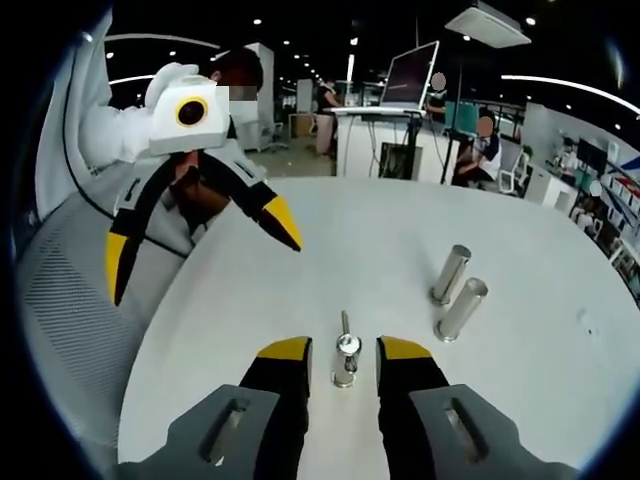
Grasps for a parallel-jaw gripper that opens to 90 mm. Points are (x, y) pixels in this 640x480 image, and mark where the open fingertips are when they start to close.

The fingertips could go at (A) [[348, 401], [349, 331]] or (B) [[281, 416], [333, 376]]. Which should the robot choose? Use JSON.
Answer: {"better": "A", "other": "finger_hits_object"}

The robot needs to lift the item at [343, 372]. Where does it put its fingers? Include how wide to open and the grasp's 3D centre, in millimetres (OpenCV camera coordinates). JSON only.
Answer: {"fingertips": [[325, 381], [363, 348]], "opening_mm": 34, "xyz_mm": [8, 75, 118]}

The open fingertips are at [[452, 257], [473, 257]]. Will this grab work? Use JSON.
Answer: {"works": false, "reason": "misses"}

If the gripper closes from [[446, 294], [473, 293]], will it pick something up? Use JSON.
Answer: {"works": false, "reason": "slips"}

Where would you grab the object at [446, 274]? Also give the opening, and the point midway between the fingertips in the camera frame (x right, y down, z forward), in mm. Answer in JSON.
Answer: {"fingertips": [[435, 277], [466, 274]], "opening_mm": 38, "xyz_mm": [115, 30, 181]}

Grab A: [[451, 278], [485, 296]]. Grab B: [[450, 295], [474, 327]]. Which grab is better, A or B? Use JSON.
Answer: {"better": "B", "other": "misses"}

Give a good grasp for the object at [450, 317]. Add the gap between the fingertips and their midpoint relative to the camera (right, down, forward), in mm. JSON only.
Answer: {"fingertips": [[443, 296], [480, 324]], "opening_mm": 43, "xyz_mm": [107, 54, 147]}

